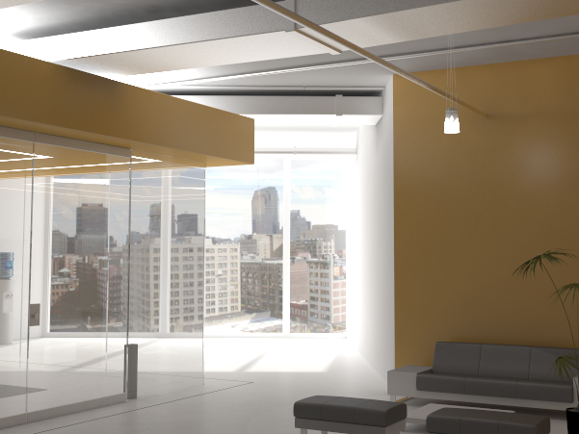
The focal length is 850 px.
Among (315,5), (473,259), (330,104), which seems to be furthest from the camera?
(330,104)

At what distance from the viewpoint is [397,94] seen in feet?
40.1

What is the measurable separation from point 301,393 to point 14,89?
568cm

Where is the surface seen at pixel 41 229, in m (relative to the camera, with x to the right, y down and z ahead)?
(-2.86, 0.14, 9.84)

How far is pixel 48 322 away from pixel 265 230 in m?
10.6

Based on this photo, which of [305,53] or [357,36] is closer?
[357,36]

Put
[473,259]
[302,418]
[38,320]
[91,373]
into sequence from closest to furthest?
[302,418]
[38,320]
[91,373]
[473,259]

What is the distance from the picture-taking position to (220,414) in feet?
33.5

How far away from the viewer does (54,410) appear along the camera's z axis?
9963mm

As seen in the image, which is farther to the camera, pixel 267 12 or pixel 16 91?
pixel 16 91

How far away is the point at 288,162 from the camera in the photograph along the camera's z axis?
2024 centimetres

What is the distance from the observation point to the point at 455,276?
1169 cm

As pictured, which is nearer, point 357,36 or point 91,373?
point 357,36

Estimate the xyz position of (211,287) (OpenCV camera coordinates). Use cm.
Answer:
(-183, 165, 2010)

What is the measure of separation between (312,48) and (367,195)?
23.2 feet

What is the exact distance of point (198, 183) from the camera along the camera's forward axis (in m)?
12.6

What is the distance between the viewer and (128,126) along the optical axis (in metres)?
10.4

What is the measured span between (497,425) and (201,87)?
7.39 m

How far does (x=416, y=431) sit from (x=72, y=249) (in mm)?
4523

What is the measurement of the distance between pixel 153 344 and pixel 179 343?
1.93ft

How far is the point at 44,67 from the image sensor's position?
30.3ft

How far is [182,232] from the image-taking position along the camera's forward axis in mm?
12208

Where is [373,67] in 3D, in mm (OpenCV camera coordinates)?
(1165, -2077, 11825)
